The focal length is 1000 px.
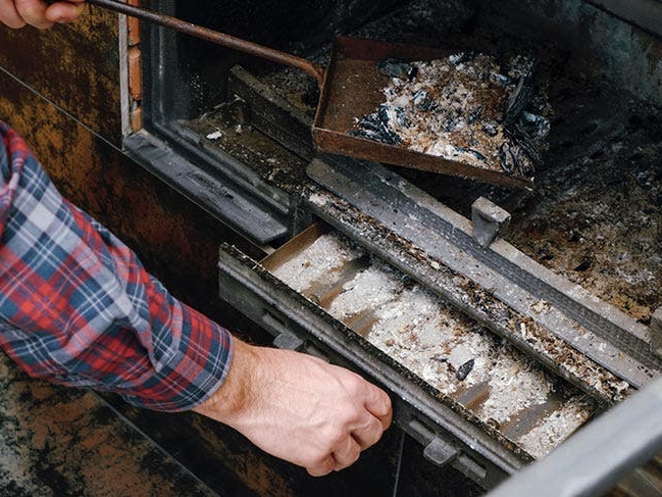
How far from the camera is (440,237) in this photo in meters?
2.16

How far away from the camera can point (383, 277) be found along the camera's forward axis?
2223 millimetres

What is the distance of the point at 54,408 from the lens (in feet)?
10.9

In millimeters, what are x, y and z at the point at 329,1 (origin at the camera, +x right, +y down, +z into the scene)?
(-3, -676, 2742)

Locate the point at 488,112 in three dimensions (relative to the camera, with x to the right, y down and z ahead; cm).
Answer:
(37, -32, 235)

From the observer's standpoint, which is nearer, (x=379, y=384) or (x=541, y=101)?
(x=379, y=384)

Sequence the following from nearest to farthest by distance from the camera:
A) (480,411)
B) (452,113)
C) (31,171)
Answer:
(31,171)
(480,411)
(452,113)

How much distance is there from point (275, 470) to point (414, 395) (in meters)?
1.07

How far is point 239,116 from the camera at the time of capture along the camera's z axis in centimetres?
265

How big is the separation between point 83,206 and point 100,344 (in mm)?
1542

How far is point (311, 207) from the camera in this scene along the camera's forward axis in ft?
7.49

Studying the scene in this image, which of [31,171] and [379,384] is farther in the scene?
[379,384]

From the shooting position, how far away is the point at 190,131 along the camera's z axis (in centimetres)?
260

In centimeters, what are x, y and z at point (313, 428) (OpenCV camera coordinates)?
(-3, 33, 185)

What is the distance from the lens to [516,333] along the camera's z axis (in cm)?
201

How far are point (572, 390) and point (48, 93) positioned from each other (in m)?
1.69

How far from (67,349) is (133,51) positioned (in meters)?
1.09

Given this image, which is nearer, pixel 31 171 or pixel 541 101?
pixel 31 171

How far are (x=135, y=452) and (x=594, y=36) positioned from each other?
1945 mm

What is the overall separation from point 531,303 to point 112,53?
1.22 m

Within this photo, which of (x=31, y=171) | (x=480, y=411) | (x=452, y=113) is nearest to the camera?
(x=31, y=171)

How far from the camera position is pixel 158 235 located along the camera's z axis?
286cm

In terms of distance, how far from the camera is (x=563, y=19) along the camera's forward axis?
2.96 metres
